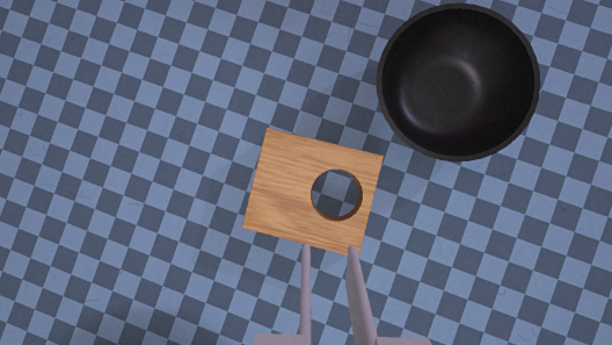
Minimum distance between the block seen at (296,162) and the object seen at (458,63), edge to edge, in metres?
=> 0.013 m.
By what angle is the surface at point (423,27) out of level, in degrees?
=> 65 deg.
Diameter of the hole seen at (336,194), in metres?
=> 0.029 m.
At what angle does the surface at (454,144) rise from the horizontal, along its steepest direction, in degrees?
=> 53 deg.
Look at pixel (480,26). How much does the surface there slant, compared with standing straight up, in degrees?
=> 24 deg.
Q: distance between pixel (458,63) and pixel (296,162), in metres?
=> 0.117 m.
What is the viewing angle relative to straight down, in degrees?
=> 3 deg.
